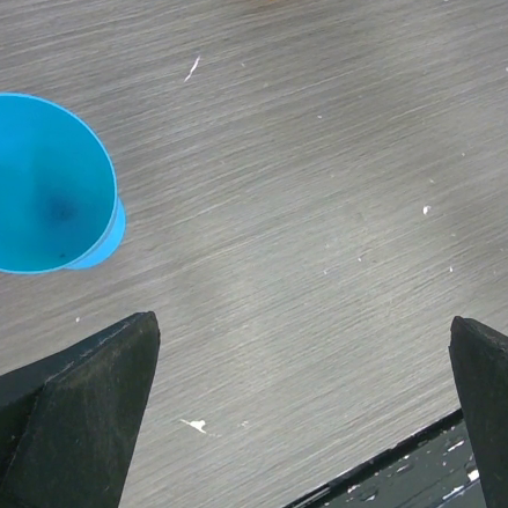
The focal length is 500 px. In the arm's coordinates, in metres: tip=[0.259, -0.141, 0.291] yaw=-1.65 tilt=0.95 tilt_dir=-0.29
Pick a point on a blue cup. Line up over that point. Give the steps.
Blue cup: at (13, 167)
Where the gripper would land: (211, 301)
Error right in the picture ≈ -0.124 m
Error up in the picture ≈ 0.080 m
Picture right, in the arm's axes = (cos(yaw), sin(yaw)) = (cos(-1.65), sin(-1.65)) = (-0.079, -0.997)
Picture up, in the arm's axes = (-sin(yaw), cos(yaw)) = (0.997, -0.079)
Move = error right × picture right + error up × picture up = -0.124 × (-0.079, -0.997) + 0.080 × (0.997, -0.079) = (0.090, 0.117) m
Goal = tip + move = (0.259, -0.141) + (0.090, 0.117) = (0.349, -0.024) m
Length of the move = √(0.090² + 0.117²) = 0.148 m
Lined up already (within 0.02 m)? 0.148 ≥ 0.02, so no
